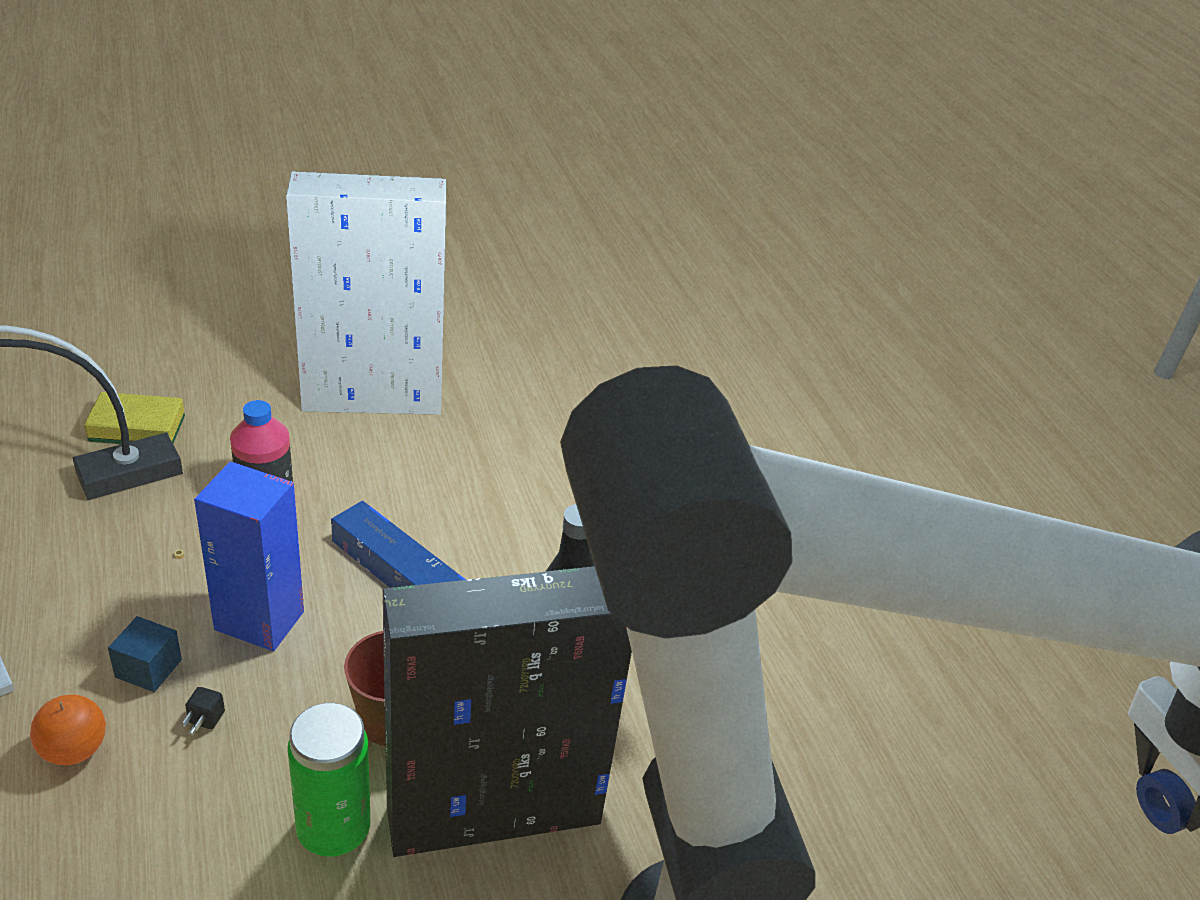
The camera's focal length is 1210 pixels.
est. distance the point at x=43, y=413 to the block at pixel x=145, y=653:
0.48m
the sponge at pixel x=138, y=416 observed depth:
1.48m
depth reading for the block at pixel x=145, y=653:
1.18m
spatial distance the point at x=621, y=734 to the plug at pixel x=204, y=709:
0.41m
